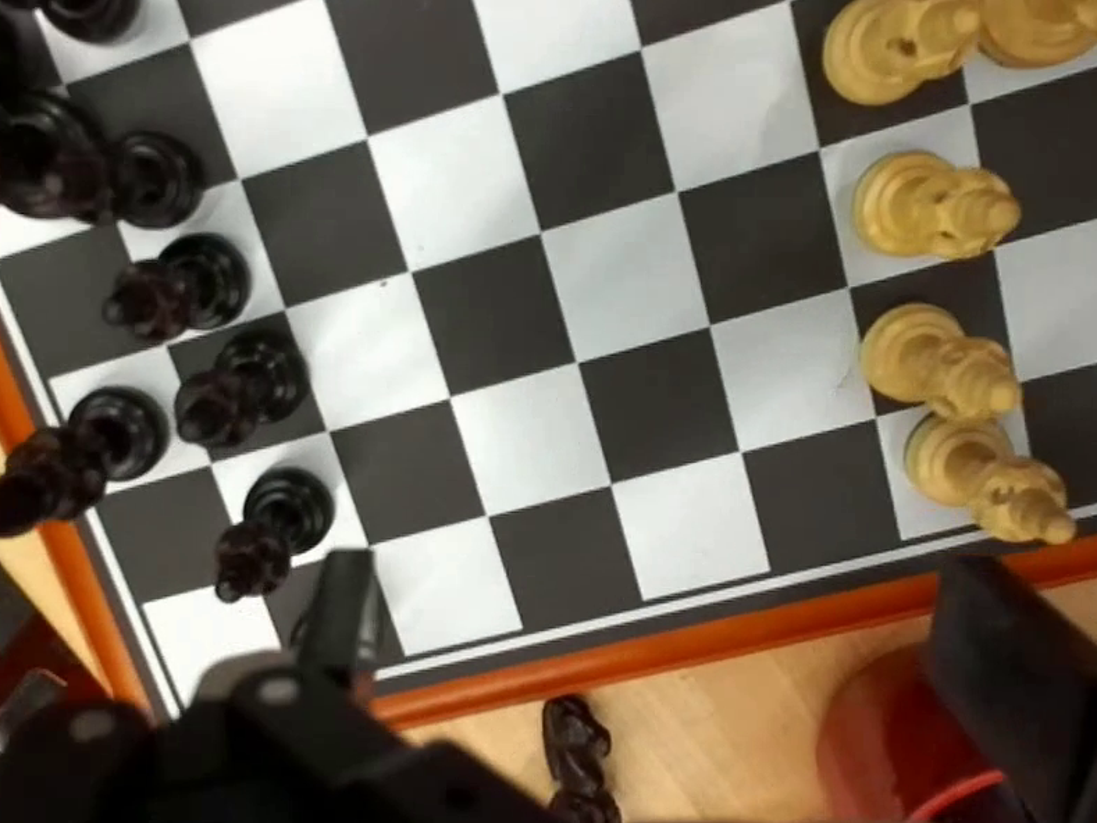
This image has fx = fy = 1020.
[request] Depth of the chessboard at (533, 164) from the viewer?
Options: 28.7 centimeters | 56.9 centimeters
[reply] 28.7 centimeters
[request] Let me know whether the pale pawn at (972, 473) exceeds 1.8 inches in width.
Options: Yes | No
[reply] No
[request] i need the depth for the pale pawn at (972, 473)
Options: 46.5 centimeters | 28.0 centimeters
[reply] 28.0 centimeters
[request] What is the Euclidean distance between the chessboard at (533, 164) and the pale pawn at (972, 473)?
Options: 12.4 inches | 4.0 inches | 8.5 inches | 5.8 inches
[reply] 5.8 inches
